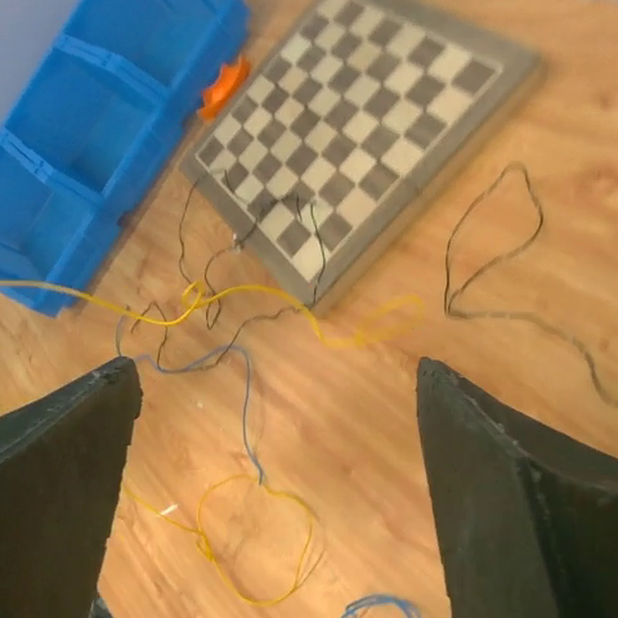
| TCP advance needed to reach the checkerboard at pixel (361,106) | 40.3 cm. |
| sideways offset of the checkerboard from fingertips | Right: 6.9 cm. |
